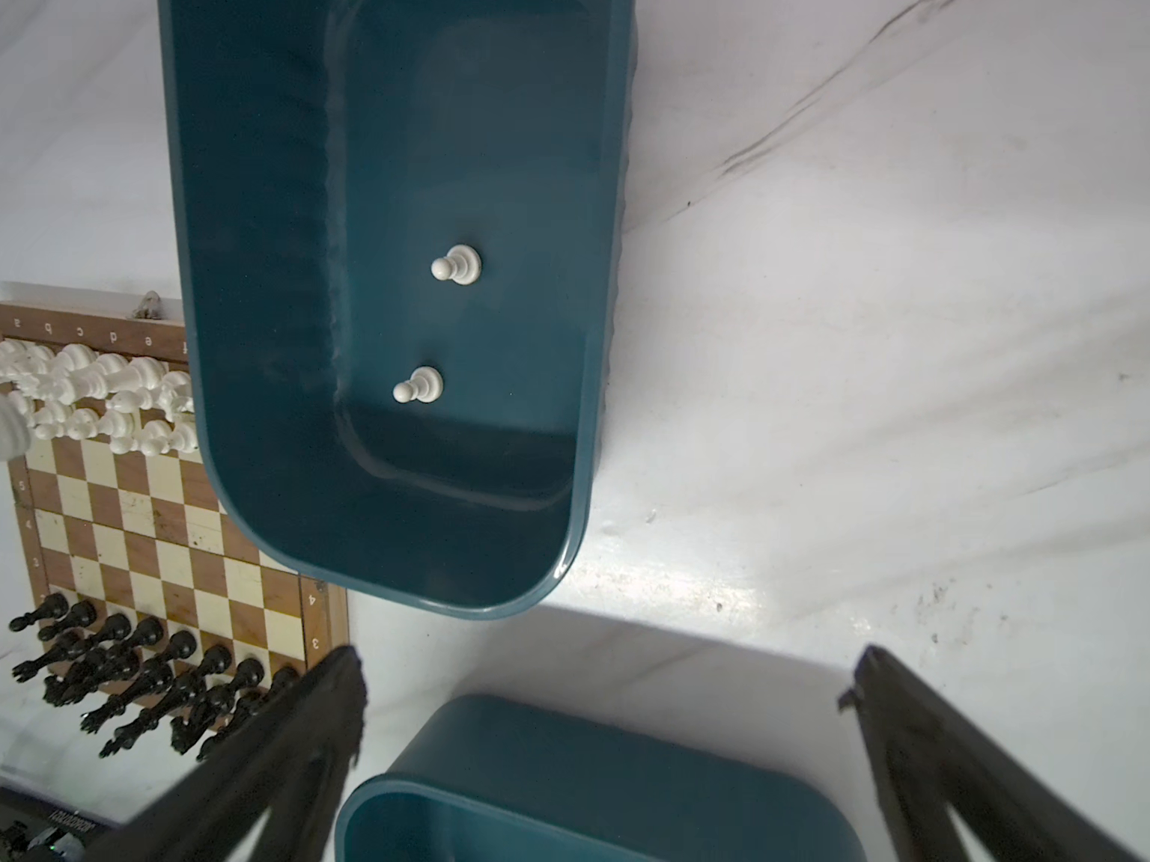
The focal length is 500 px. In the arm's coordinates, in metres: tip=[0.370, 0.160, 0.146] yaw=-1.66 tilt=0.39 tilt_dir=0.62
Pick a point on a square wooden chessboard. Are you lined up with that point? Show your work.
Square wooden chessboard: at (131, 536)
Where the gripper would land: (677, 456)
Offset right in the image ≈ -0.322 m
Offset up in the image ≈ -0.067 m
Image right, in the arm's axes = (cos(yaw), sin(yaw)) = (cos(-1.66), sin(-1.66)) = (-0.089, -0.996)
Image up, in the arm's axes = (-sin(yaw), cos(yaw)) = (0.996, -0.089)
Move = offset right · image right + offset up · image up = -0.322 · (-0.089, -0.996) + (-0.067) · (0.996, -0.089) = (-0.038, 0.327) m
New position = tip + move = (0.370, 0.160) + (-0.038, 0.327) = (0.332, 0.487) m
Distance to move = √((-0.038)² + 0.327²) = 0.329 m
Lined up (within 0.02 m)? 0.329 ≥ 0.02, so no
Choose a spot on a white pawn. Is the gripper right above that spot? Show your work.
White pawn: at (425, 383)
Where the gripper would land: (677, 456)
Offset right in the image ≈ -0.115 m
Offset up in the image ≈ 0.028 m
Image right, in the arm's axes = (cos(yaw), sin(yaw)) = (cos(-1.66), sin(-1.66)) = (-0.089, -0.996)
Image up, in the arm's axes = (-sin(yaw), cos(yaw)) = (0.996, -0.089)
Move = offset right · image right + offset up · image up = -0.115 · (-0.089, -0.996) + 0.028 · (0.996, -0.089) = (0.038, 0.112) m
New position = tip + move = (0.370, 0.160) + (0.038, 0.112) = (0.408, 0.272) m
Distance to move = √(0.038² + 0.112²) = 0.118 m
Lined up (within 0.02 m)? 0.118 ≥ 0.02, so no
